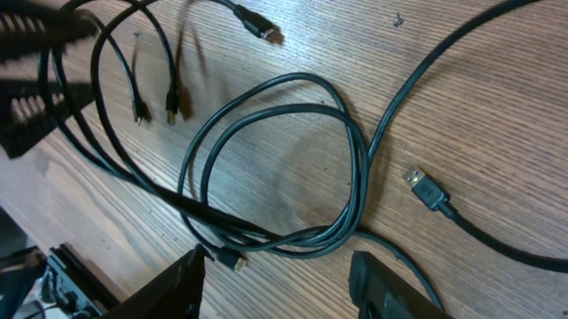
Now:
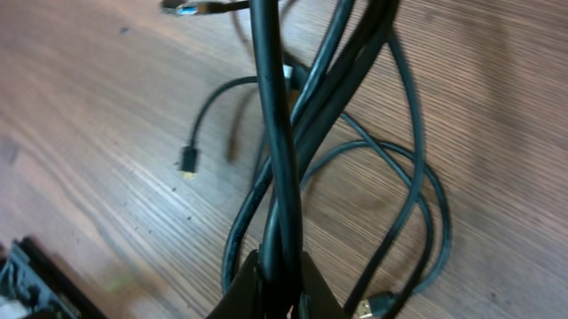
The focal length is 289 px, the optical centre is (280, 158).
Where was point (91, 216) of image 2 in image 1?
[119, 224]
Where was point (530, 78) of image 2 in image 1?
out of view
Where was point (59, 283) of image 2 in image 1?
[93, 289]
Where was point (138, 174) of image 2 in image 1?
[160, 181]
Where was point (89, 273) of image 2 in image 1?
[120, 279]
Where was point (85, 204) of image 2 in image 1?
[112, 212]
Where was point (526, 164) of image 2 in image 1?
out of view
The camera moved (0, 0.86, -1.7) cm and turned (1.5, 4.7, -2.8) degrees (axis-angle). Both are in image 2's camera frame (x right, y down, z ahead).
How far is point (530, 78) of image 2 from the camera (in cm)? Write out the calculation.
In image 1: out of view, so can't triangulate
Depth ≈ 17.8 cm
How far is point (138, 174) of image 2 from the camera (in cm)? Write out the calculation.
In image 1: (160, 181)
Lens distortion: small
Without the rotation = (160, 181) rotated by (-1.5, -4.7, 2.8) degrees = (130, 183)
Parallax in y = 183 - 174 = 9 px, too small to triangulate
Depth ≈ 32.2 cm
